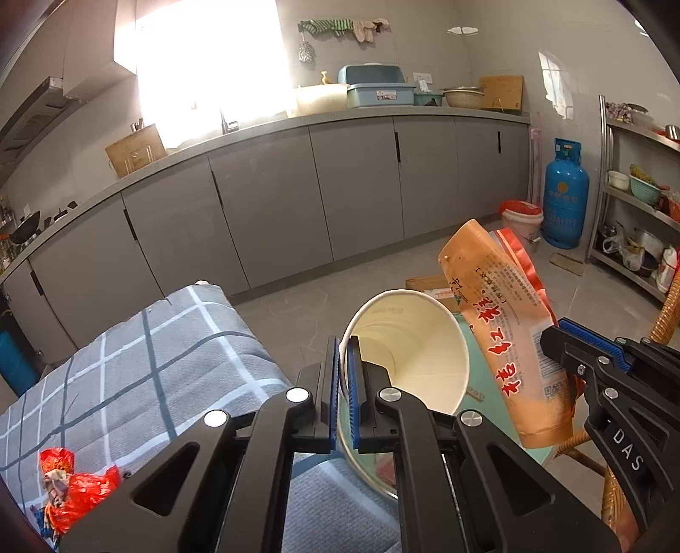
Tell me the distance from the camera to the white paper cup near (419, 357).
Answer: 14.5cm.
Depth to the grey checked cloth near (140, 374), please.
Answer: 25.6cm.
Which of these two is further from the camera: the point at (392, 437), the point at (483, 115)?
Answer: The point at (483, 115).
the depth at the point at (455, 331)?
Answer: 12.6cm.
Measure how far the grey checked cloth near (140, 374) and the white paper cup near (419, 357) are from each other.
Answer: 34.0cm.
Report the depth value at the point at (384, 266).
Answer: 132.8cm.
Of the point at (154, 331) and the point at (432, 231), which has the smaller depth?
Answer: The point at (154, 331).
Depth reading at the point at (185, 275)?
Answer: 104.2cm.
